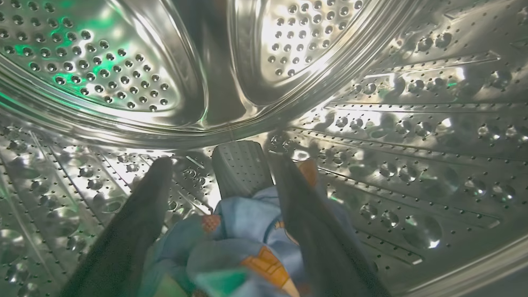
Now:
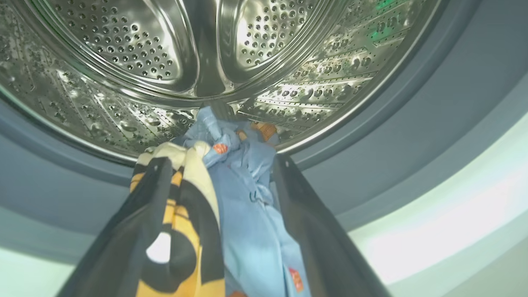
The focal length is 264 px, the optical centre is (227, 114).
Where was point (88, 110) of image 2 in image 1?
[42, 190]
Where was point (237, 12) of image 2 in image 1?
[262, 2]
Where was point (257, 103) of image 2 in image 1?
[296, 137]
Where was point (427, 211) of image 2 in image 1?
out of view
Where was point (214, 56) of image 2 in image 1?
[228, 69]
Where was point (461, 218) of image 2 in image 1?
out of view
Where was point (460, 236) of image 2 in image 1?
out of view
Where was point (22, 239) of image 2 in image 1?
out of view
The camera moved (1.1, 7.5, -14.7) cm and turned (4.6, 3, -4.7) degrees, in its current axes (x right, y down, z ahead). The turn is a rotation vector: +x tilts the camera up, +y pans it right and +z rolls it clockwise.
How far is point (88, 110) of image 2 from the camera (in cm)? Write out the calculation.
Match in image 1: (42, 190)
Lens distortion: small
Without the rotation = (42, 190) rotated by (-4.6, -3, 4.7) degrees = (8, 200)
Shift in y = 200 - 110 = 90 px
Pixels from centre = 200 - 114 = 86 px
Depth = (focal length × move down - pixels from centre × move ahead) / shift = (264 × 7.5 - 86 × (-14.7)) / 90 = (1980 - (-1264.2)) / 90 = 3244.2 / 90 = 36.0 cm
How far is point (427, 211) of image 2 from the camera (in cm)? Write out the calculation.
Match in image 1: out of view, so can't triangulate
Estimated depth ≈ 15.9 cm
